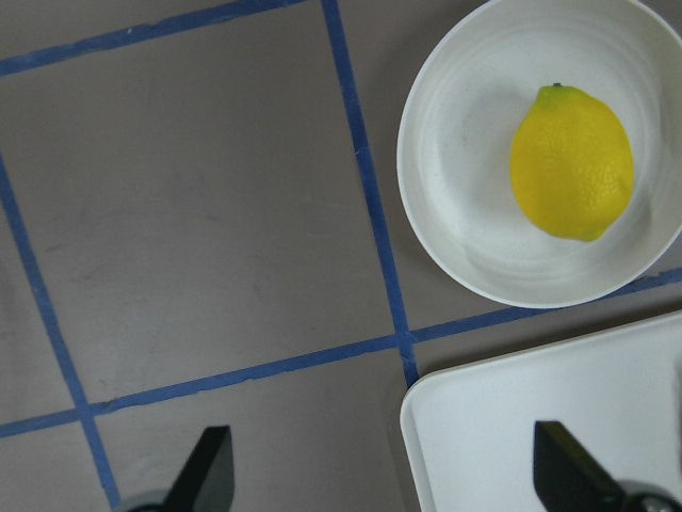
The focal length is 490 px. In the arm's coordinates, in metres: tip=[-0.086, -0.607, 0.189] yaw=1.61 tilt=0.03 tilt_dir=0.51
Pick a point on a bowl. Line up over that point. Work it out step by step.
Bowl: pixel (612, 48)
Going straight down, the gripper lands at: (357, 307)
Gap right in the image ≈ 0.164 m
Gap up in the image ≈ 0.167 m
Image right, in the arm's axes = (cos(yaw), sin(yaw)) = (cos(1.61), sin(1.61)) = (-0.039, 0.999)
Image up, in the arm's axes = (-sin(yaw), cos(yaw)) = (-0.999, -0.039)
Move = gap right × image right + gap up × image up = 0.164 × (-0.039, 0.999) + 0.167 × (-0.999, -0.039) = (-0.173, 0.157) m
New position = tip + move = (-0.086, -0.607) + (-0.173, 0.157) = (-0.259, -0.450) m
Distance to move = √((-0.173)² + 0.157²) = 0.234 m
Lined up before the move (within 0.02 m)? 0.234 ≥ 0.02, so no
